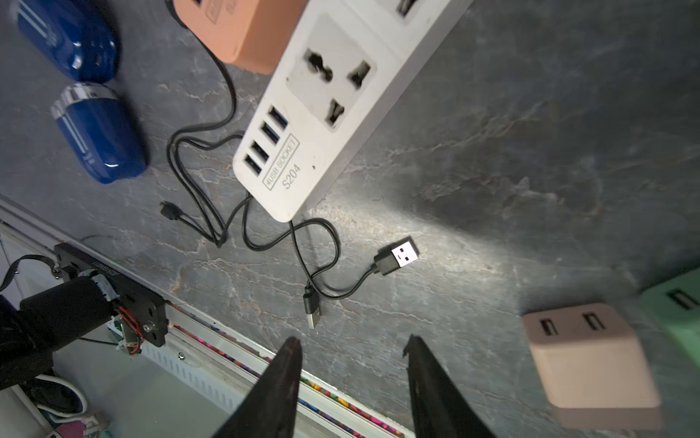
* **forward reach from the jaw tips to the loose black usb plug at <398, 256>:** 6.5 cm
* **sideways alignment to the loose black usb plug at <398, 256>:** 2.8 cm right
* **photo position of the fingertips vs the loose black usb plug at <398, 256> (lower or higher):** lower
